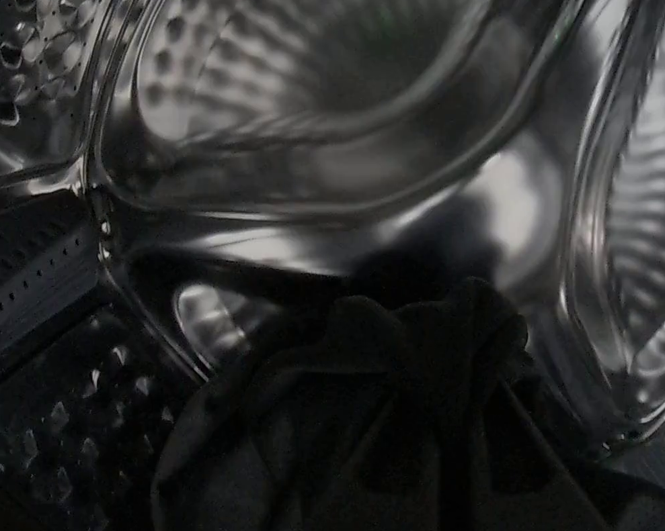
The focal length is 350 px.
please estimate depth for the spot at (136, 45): I'd estimate 7.5 inches.
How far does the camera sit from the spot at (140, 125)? Looks like 8.4 inches.
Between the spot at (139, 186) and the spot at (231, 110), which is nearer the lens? The nearer one is the spot at (231, 110).
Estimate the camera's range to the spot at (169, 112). I'd estimate 8.0 inches.
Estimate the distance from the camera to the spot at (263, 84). 6.9 inches from the camera.
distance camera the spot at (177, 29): Roughly 7.2 inches.
